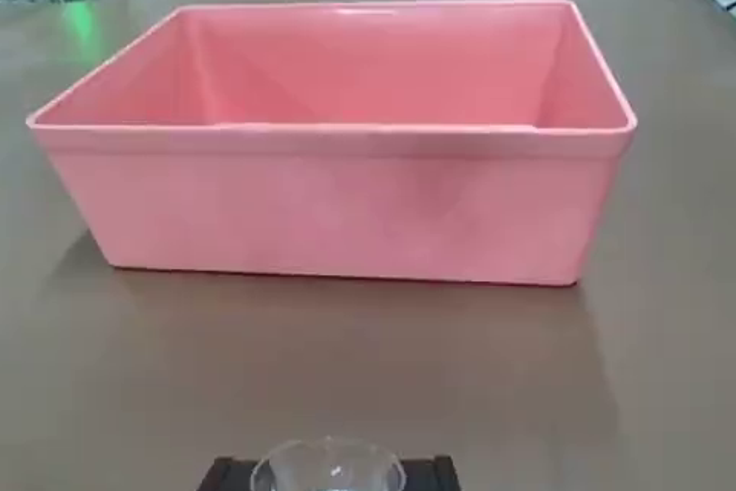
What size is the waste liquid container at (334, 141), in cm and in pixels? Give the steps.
True size ≈ 30.4 cm
Opposite edges: (40, 143), (628, 143)
Size in the image = 628 - 40 = 588 px
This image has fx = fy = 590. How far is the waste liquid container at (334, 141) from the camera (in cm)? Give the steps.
Depth = focal length × true size / size in the image = 590 × 30.4 / 588 = 30.5 cm
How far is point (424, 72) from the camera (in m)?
0.500
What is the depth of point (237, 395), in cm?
29.8
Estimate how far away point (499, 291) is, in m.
0.350
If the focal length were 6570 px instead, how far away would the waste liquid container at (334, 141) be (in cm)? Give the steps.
Depth = focal length × true size / size in the image = 6570 × 30.4 / 588 = 339.7 cm
